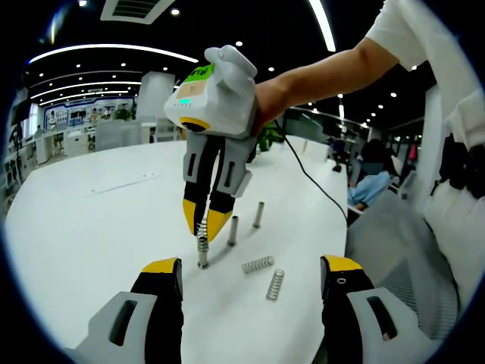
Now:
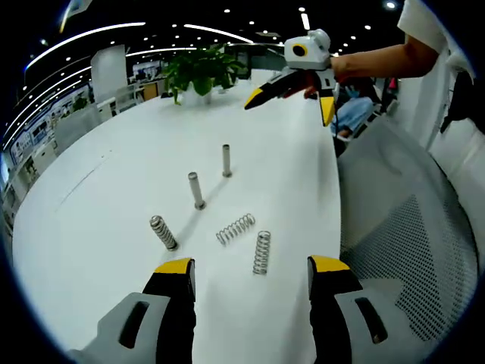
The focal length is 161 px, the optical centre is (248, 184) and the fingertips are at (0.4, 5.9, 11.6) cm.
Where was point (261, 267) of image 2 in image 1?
[272, 296]
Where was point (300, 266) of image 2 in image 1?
[303, 300]
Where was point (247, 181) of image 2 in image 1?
[272, 234]
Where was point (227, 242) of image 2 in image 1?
[249, 273]
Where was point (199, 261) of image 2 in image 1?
[223, 283]
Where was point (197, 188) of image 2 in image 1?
[234, 229]
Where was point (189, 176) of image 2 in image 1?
[232, 218]
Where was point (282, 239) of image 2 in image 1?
[292, 279]
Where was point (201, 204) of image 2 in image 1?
[232, 242]
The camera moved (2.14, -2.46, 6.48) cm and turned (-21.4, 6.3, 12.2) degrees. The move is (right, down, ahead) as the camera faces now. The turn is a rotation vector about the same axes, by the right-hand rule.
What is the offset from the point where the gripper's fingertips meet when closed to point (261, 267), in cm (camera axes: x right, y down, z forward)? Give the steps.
Same point in image 1: (272, 296)
Lens distortion: too large to triangulate
Estimated depth ≈ 16.6 cm
Right of the camera ≈ 1.4 cm
Down from the camera ≈ 9.5 cm
From the fingertips = (right, down, depth) - fingertips = (1.4, 9.5, 16.6) - (0.4, 5.9, 11.6) = (1.0, 3.6, 5.0) cm
Would closing now pinch that exact spot? no
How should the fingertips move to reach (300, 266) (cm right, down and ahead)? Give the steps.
Same point in image 1: (303, 300)
Lens distortion: too large to triangulate
Estimated depth ≈ 16.8 cm
Right of the camera ≈ 6.2 cm
Down from the camera ≈ 9.8 cm
From the fingertips = (right, down, depth) - fingertips = (6.2, 9.8, 16.8) - (0.4, 5.9, 11.6) = (5.8, 3.9, 5.2) cm
Would closing now pinch that exact spot? no
